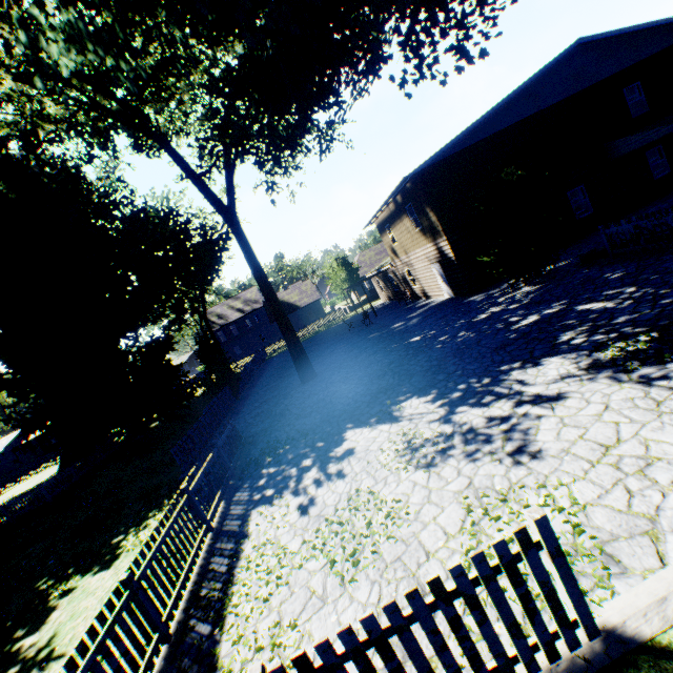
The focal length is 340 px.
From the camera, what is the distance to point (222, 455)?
389 inches

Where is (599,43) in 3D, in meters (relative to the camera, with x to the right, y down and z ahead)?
(13.70, -15.23, 17.50)

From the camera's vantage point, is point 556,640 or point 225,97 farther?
point 225,97

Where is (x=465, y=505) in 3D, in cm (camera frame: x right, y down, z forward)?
(186, 244, 486)

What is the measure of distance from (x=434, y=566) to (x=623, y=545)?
1993mm

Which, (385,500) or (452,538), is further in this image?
(385,500)

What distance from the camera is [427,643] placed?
3.42 m

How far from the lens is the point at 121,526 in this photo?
10797 millimetres

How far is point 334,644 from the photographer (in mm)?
3869

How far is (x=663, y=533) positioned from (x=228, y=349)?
207 ft

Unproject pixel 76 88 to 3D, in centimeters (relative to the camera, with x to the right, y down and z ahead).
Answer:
(-1083, -1030, 1400)

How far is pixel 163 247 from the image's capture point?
1140 inches

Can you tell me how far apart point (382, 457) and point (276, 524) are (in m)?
2.50

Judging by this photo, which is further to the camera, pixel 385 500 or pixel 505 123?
pixel 505 123

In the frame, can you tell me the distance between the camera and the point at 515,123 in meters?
17.4

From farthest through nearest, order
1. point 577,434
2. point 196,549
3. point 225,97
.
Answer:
point 225,97 → point 196,549 → point 577,434

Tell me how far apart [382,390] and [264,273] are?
9.41 meters

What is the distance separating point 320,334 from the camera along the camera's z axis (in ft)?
119

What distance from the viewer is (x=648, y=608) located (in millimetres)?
2816

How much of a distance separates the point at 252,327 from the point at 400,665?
202 ft

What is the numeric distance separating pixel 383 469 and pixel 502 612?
406 centimetres

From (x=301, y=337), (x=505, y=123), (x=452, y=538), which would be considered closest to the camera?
(x=452, y=538)

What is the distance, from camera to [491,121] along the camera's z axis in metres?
17.3
